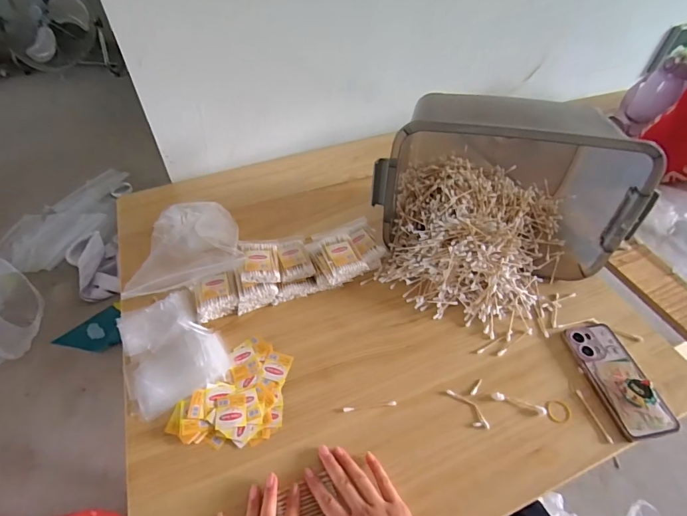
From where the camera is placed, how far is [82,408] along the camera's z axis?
1053 mm

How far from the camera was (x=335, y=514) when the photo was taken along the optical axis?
1.367ft

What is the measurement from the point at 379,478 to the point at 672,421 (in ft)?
1.31

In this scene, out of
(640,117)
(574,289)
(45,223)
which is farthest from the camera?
(45,223)

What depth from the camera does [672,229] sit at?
755 millimetres

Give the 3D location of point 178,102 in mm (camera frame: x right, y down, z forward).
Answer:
(-324, -304, 746)

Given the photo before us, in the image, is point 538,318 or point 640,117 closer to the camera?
point 538,318

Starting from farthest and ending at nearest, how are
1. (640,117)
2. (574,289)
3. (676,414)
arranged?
(640,117) → (574,289) → (676,414)

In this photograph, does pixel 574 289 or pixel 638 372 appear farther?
pixel 574 289

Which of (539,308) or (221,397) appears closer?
(221,397)

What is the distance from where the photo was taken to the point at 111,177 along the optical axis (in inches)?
65.91

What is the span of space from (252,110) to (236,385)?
57.8 cm

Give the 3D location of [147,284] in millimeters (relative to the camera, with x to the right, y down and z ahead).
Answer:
(-298, 41, 580)

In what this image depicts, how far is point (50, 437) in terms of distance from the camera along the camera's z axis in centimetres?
98.5

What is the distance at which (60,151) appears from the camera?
176.3 centimetres

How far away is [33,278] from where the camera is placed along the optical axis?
1315 millimetres

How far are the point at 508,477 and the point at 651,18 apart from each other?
1.49 meters

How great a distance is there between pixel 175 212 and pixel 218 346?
283 mm

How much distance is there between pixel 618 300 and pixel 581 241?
128mm

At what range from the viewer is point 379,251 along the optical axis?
25.14 inches

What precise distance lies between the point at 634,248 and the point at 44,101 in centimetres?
270.5

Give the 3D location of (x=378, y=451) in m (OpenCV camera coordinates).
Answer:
(0.045, 0.249, 0.489)

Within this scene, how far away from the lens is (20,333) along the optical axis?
1.13 meters
